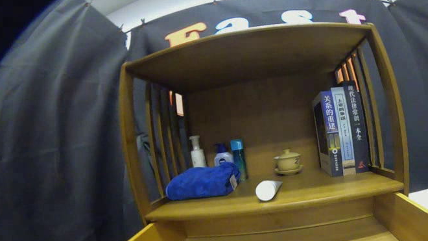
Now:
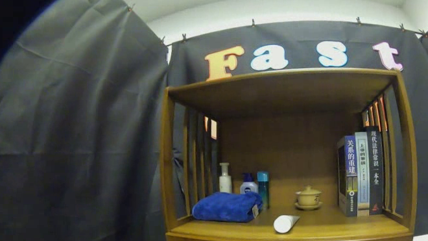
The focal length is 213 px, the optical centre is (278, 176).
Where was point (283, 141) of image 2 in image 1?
[254, 107]
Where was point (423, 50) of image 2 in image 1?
[392, 17]
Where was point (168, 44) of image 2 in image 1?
[127, 31]
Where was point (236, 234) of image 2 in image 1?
[216, 208]
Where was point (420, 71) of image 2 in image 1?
[390, 36]
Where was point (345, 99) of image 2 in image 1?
[316, 57]
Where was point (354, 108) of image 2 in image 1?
[326, 67]
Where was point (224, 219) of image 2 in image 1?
[201, 195]
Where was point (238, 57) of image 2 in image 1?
[200, 33]
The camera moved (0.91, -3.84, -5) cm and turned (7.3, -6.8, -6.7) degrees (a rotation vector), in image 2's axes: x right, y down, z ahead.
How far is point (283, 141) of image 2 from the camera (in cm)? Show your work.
Same point in image 1: (254, 107)
Lens distortion: too large to triangulate
Depth by eye: about 83.6 cm
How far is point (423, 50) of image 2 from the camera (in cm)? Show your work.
Same point in image 1: (392, 17)
Lens distortion: too large to triangulate
Depth by eye: about 115.9 cm
